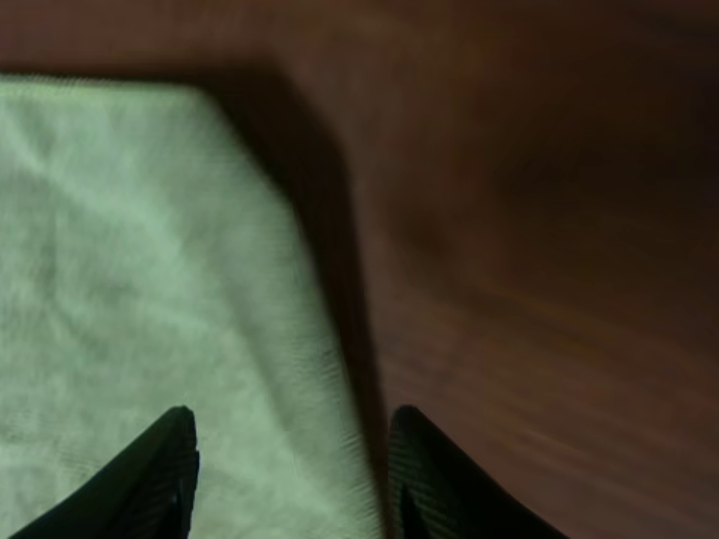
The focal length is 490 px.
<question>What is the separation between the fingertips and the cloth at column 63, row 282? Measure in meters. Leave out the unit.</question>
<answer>0.122</answer>
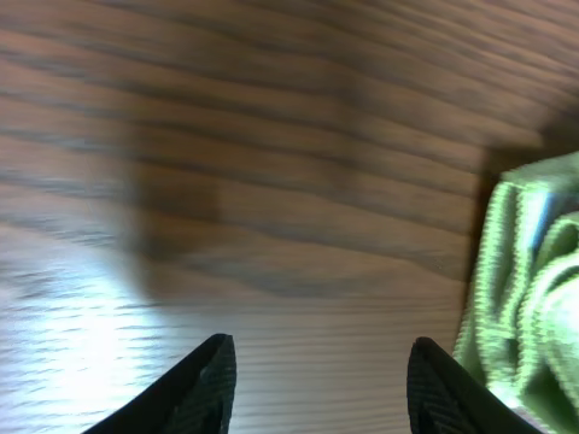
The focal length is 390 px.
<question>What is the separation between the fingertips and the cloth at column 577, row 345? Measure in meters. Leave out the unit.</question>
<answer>0.114</answer>
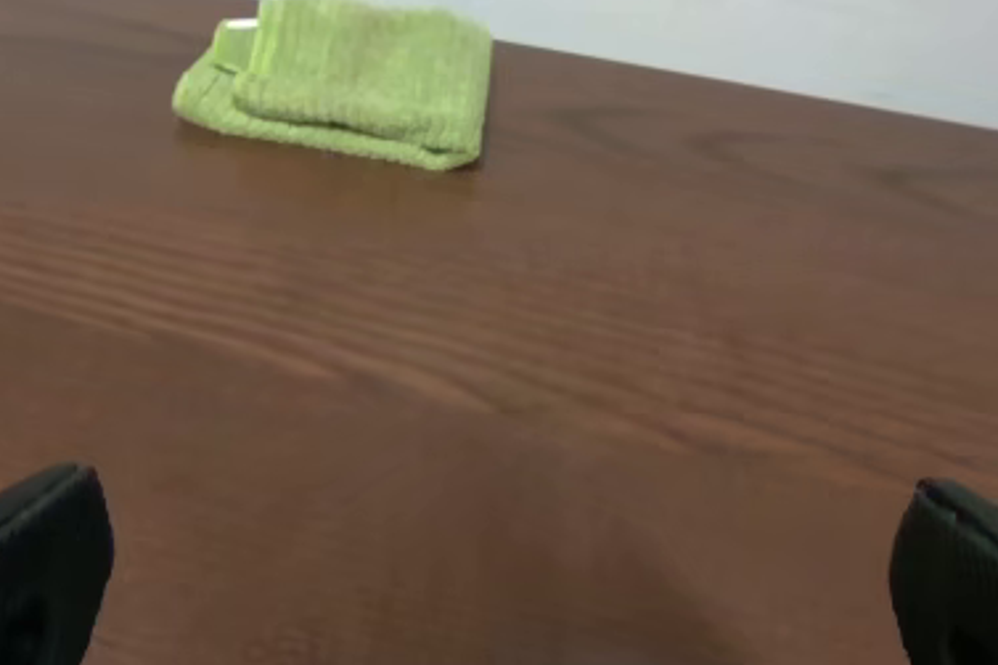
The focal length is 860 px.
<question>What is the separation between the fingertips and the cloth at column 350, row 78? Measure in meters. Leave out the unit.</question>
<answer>0.411</answer>
